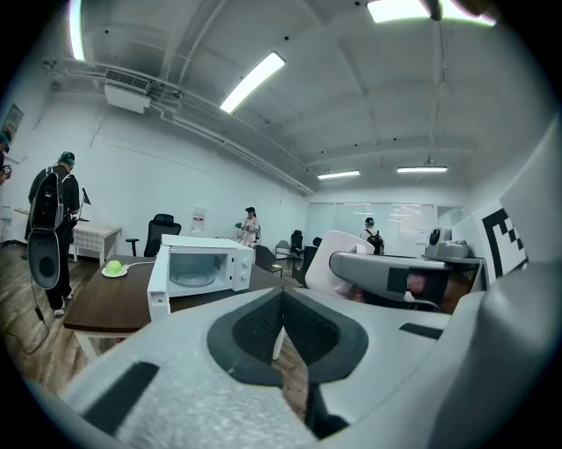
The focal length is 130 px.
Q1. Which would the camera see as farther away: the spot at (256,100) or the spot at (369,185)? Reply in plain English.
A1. Looks like the spot at (369,185).

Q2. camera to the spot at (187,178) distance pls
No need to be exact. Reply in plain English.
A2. Looks like 2.3 metres.

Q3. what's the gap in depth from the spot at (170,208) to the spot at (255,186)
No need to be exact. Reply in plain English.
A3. Around 1.5 metres, I think.

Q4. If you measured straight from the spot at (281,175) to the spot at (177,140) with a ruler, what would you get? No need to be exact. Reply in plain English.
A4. approx 2.8 metres

